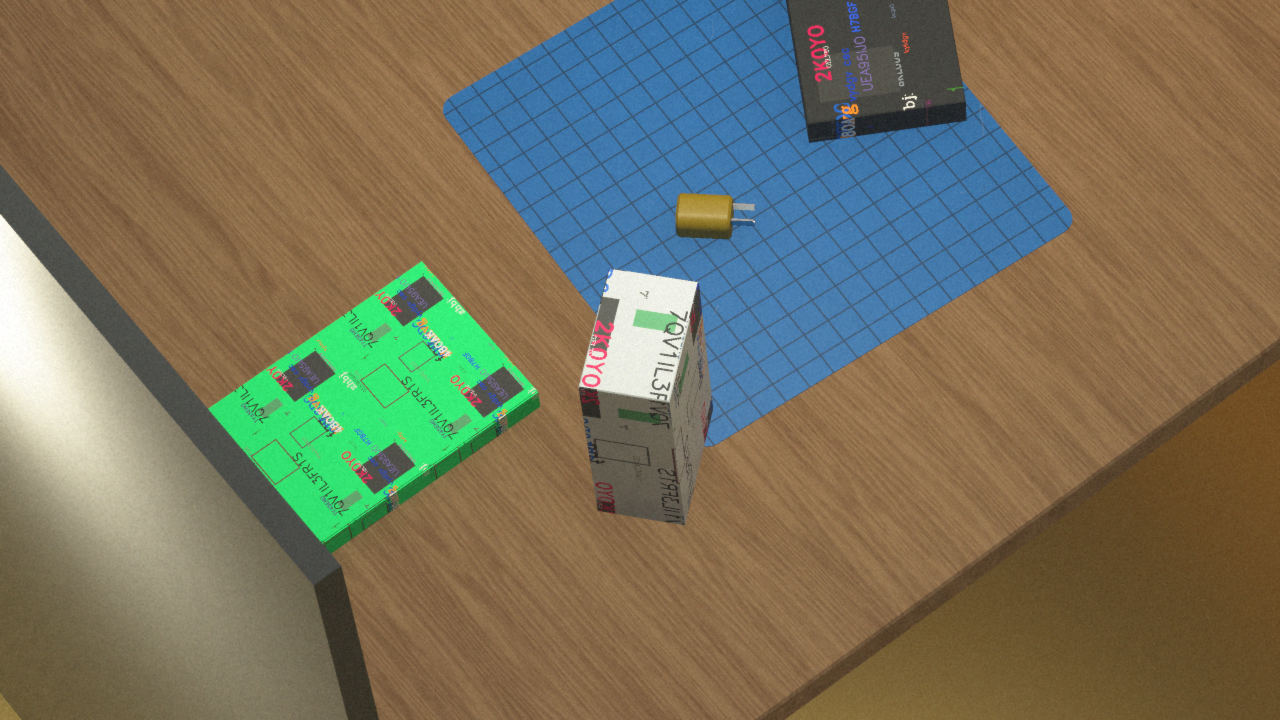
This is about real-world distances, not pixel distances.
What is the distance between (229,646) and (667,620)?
40.2 cm

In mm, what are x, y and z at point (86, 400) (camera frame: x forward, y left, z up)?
(3537, 345, -25)

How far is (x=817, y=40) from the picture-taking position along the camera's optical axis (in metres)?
4.102

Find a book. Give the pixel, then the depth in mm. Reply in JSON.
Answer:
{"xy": [376, 406], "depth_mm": 3985}

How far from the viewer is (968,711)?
4.585 meters

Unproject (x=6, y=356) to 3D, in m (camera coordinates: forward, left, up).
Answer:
(3.686, 0.412, 0.002)

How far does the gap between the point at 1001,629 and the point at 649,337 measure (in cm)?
88.6

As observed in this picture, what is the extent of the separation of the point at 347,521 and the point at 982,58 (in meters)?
0.588

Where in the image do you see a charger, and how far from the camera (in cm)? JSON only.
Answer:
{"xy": [708, 216], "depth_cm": 403.7}

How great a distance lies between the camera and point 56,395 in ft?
11.862

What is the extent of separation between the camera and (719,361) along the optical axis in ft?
13.152

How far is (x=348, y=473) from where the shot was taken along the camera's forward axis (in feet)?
12.993

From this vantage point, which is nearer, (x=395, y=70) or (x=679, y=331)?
(x=679, y=331)

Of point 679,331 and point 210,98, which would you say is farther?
point 210,98

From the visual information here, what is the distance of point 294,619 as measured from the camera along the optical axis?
338.6 cm

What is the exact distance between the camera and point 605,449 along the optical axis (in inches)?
152.41

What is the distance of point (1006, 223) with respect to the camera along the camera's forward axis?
4.048 m

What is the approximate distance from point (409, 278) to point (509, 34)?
0.748 feet
